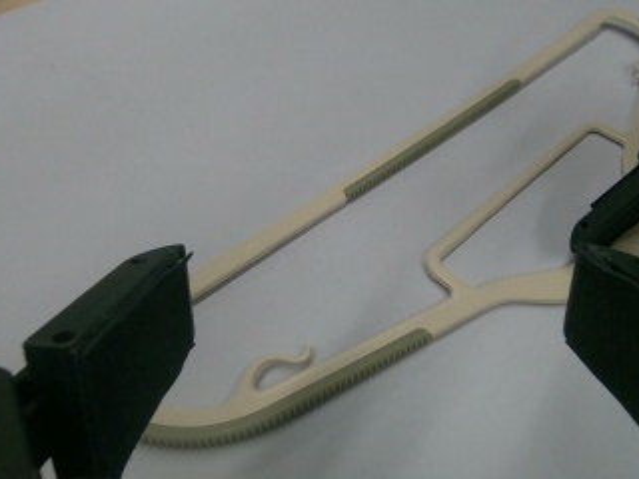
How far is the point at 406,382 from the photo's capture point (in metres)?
0.15

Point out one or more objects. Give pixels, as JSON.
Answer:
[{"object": "hanger", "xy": [430, 150]}]

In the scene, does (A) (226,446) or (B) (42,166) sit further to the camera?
(B) (42,166)

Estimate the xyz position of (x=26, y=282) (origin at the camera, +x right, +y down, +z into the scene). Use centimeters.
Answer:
(-12.3, 1.8, 18.5)

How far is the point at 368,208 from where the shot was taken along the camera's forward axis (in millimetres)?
208

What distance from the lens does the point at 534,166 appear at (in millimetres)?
225

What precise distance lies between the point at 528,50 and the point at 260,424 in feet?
0.98

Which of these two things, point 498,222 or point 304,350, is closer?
point 304,350

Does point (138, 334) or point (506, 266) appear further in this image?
point (506, 266)

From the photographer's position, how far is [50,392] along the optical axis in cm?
6.2

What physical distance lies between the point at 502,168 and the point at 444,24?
0.16 meters

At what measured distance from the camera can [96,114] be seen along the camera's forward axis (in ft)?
0.84

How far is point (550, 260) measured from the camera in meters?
0.19

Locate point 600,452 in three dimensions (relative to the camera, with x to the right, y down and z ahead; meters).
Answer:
(0.093, 0.070, 0.138)

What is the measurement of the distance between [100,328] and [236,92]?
23.0 cm

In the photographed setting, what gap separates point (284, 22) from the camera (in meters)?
0.33

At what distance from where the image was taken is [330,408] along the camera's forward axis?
15.0cm

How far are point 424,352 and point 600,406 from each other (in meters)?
0.06
